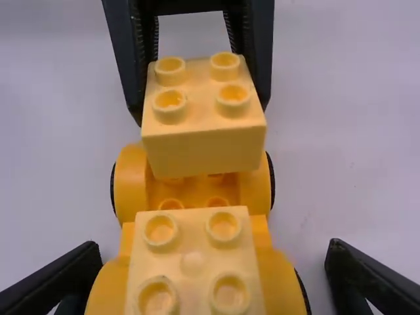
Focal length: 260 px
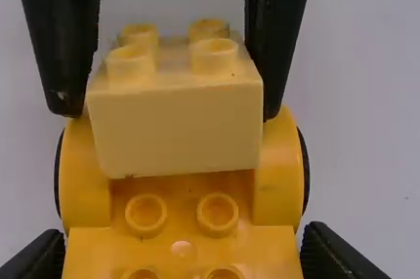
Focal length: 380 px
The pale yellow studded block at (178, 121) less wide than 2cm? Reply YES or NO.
NO
